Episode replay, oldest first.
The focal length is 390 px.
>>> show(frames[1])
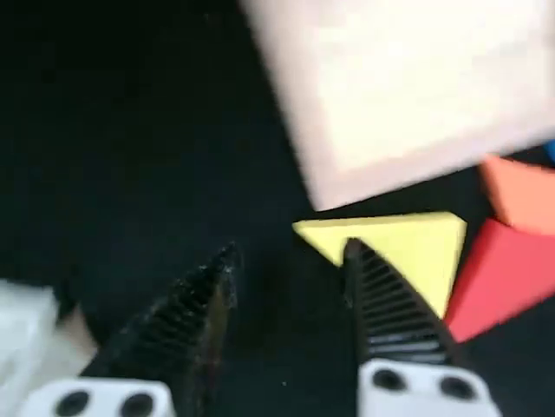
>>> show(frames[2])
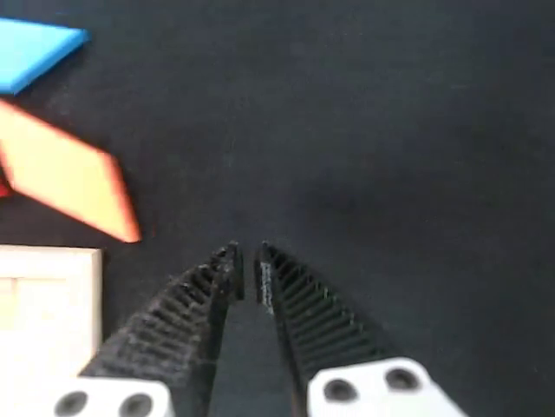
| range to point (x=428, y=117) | 6 inches |
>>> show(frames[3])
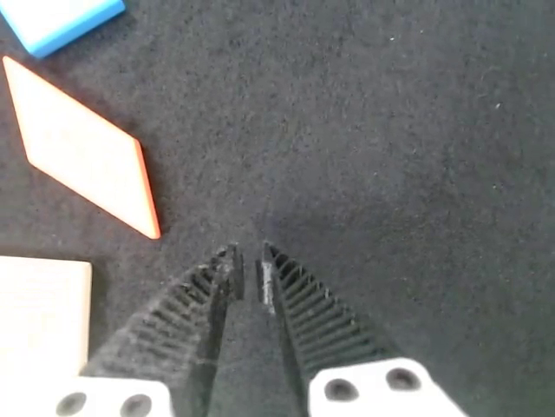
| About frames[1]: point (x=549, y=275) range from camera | 8 inches |
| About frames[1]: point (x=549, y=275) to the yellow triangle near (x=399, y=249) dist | 3 inches |
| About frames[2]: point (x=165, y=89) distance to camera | 6 inches |
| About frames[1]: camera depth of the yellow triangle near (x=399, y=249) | 7 inches |
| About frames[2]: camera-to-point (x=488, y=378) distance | 7 inches |
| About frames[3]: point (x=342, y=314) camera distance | 4 inches |
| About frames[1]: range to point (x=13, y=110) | 5 inches |
